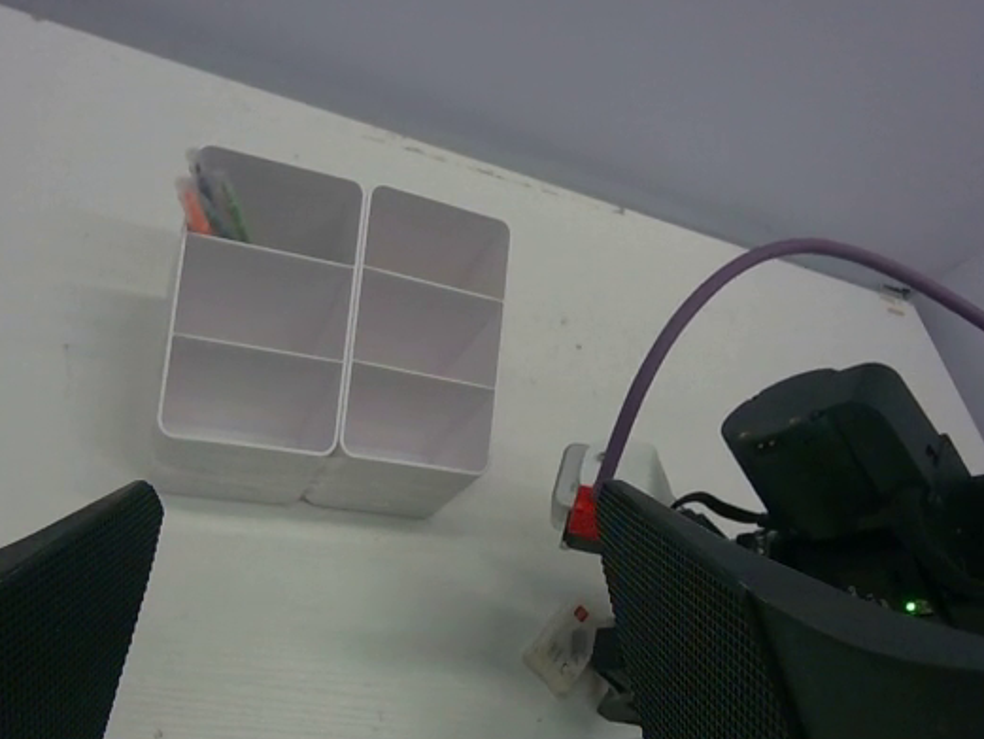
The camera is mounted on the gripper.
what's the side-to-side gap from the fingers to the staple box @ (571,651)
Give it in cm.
right by 11.1 cm
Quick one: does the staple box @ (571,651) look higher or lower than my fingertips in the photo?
lower
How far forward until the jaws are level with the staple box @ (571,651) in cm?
roughly 11.3 cm
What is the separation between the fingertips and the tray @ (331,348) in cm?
roughly 28.8 cm
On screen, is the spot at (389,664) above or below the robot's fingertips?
below
